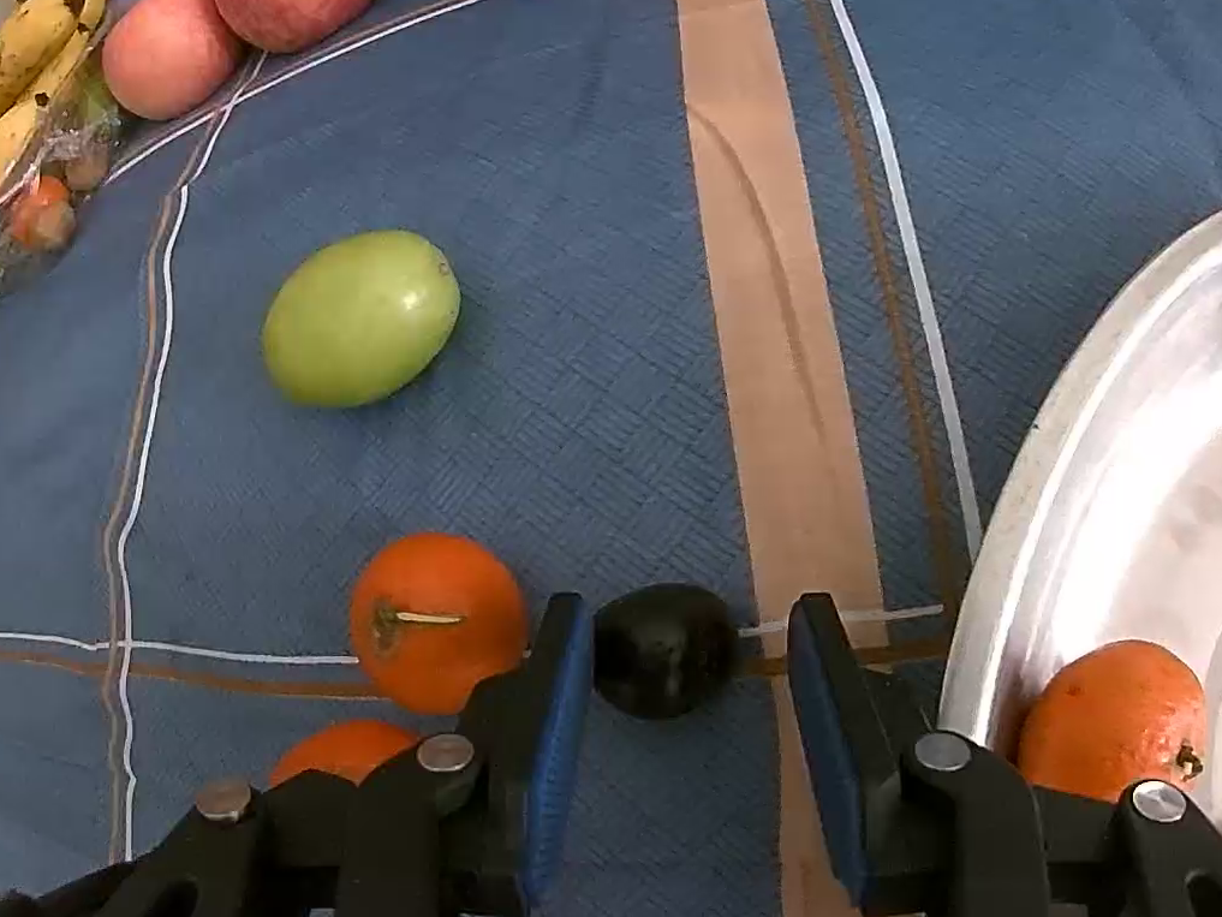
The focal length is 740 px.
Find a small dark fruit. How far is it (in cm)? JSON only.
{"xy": [662, 643], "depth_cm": 12.2}
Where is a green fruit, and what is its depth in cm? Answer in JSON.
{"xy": [369, 308], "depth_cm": 15.1}
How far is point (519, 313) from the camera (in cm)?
17.3
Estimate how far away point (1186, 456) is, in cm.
12.4
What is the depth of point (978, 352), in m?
0.14
